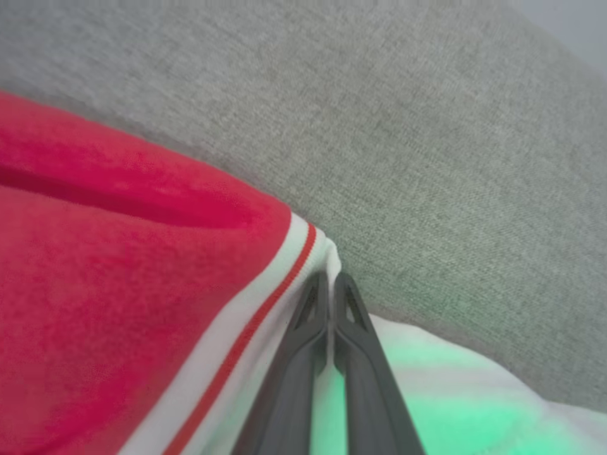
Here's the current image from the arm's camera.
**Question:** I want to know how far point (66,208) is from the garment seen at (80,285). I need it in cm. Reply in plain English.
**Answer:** Around 2.1cm.

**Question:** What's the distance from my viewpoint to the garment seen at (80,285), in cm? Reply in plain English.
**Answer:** Depth: 7.9cm.

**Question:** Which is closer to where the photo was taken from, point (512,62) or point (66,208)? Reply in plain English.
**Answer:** It looks like point (66,208) is nearer.

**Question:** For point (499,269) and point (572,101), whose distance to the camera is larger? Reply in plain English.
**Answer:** Point (572,101) is further away.

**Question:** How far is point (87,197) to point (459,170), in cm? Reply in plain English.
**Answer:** Approximately 11.9cm.

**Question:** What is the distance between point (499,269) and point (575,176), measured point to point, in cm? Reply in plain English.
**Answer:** It comes to 6.0cm.

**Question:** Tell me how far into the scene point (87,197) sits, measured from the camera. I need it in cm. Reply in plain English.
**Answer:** It's roughly 8.6cm from the lens.

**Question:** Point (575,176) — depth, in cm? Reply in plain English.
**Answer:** 12.3cm from the camera.

